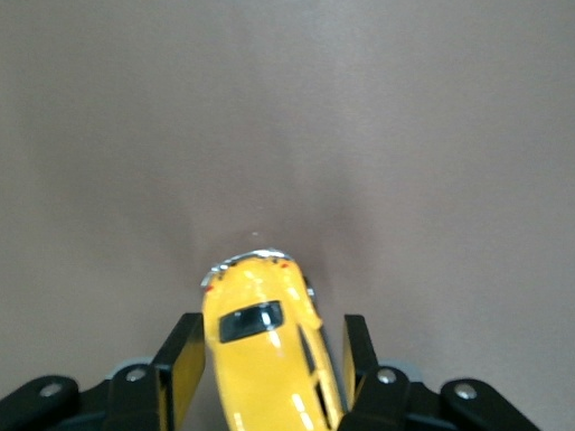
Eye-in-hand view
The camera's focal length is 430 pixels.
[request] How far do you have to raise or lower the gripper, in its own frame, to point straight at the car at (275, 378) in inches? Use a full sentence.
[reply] To bring the jaws onto the car at (275, 378) vertically in the wrist view, the gripper should travel 0.3 in down.
